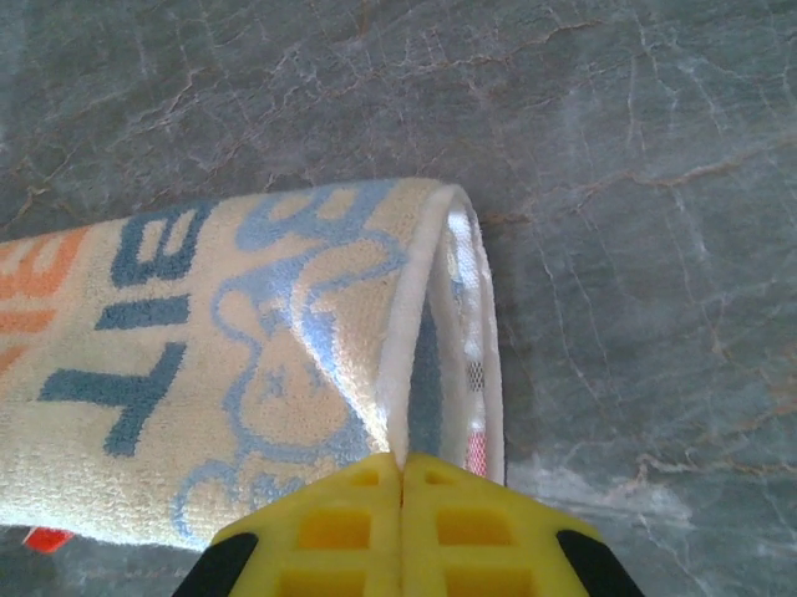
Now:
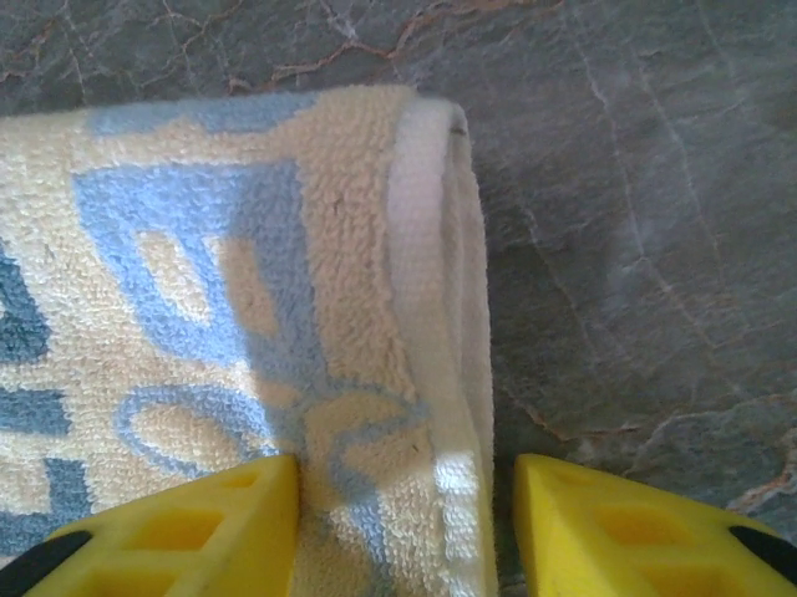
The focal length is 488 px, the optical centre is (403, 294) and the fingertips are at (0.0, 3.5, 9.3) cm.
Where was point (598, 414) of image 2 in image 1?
[542, 439]
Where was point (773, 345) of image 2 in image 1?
[633, 408]
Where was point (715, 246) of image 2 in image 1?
[605, 355]
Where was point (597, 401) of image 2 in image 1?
[542, 431]
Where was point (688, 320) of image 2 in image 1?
[590, 392]
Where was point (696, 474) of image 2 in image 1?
[593, 475]
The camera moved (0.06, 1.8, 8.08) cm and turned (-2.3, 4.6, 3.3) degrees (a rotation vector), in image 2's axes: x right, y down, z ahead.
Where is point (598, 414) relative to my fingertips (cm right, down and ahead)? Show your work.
Same point in image 1: (542, 439)
Lens distortion: small
Without the rotation = (542, 439) rotated by (2.3, -4.6, -3.3) degrees = (507, 408)
Parallax in x = 507 - 598 = -91 px
Pixels from centre = 507 - 403 = 104 px
Depth = (focal length * move right - pixels from centre * move ahead) / parallax = (488 * 0.06 - 104 * 8.08) / (-91) = (29.28 - 840.32) / (-91) = -811.04 / (-91) = 8.9 cm
Right of the camera = (x - centre x) * depth / focal length = (598 - 403) * 8.9 / 488 = 3.6 cm
Down from the camera = (y - centre y) * depth / focal length = (414 - 294) * 8.9 / 488 = 2.2 cm
From the fingertips = (right, down, depth) - fingertips = (3.6, 2.2, 8.9) - (0.0, 3.5, 9.3) = (3.6, -1.3, -0.4) cm
Would the fingertips close on that exact spot? maybe
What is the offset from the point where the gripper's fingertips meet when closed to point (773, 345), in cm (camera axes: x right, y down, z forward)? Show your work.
Same point in image 1: (633, 408)
Lens distortion: small
Without the rotation = (633, 408) rotated by (2.3, -4.6, -3.3) degrees = (590, 372)
Parallax in x = 590 - 773 = -183 px
Pixels from centre = 590 - 403 = 187 px
Depth = (focal length * move right - pixels from centre * move ahead) / parallax = (488 * 0.06 - 187 * 8.08) / (-183) = (29.28 - 1510.96) / (-183) = -1481.68 / (-183) = 8.1 cm
Right of the camera = (x - centre x) * depth / focal length = (773 - 403) * 8.1 / 488 = 6.1 cm
Down from the camera = (y - centre y) * depth / focal length = (345 - 294) * 8.1 / 488 = 0.8 cm
From the fingertips = (right, down, depth) - fingertips = (6.1, 0.8, 8.1) - (0.0, 3.5, 9.3) = (6.1, -2.7, -1.2) cm
Would the fingertips close on that exact spot? no
